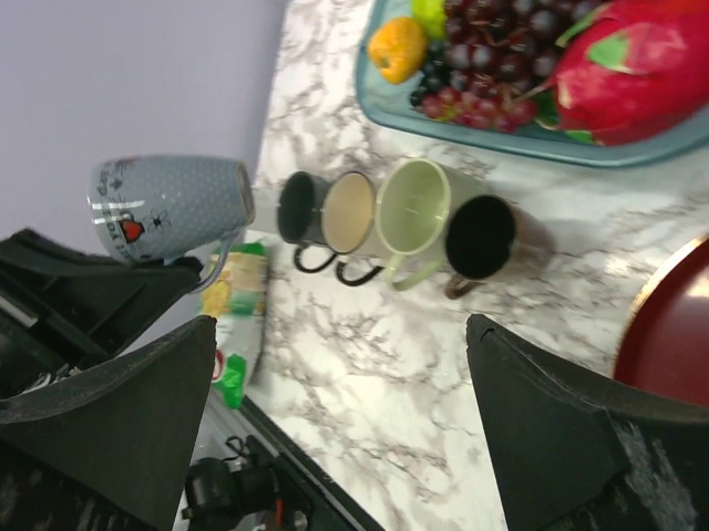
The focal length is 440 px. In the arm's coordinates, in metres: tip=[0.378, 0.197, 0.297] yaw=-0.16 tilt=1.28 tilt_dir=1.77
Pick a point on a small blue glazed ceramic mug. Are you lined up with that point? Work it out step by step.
Small blue glazed ceramic mug: pixel (161, 207)
Spot straight below the gripper: (614, 346)
Gap right in the image ≈ -0.147 m
Gap up in the image ≈ 0.083 m
Image right, in the arm's axes = (cos(yaw), sin(yaw)) = (cos(-0.16), sin(-0.16)) = (0.987, -0.159)
Image up, in the arm's axes = (-sin(yaw), cos(yaw)) = (0.159, 0.987)
Move = gap right × image right + gap up × image up = -0.147 × (0.987, -0.159) + 0.083 × (0.159, 0.987) = (-0.132, 0.105) m
New position = tip + move = (0.378, 0.197) + (-0.132, 0.105) = (0.246, 0.302) m
Length of the move = √((-0.132)² + 0.105²) = 0.169 m
Lined up (within 0.02 m)? 0.169 ≥ 0.02, so no
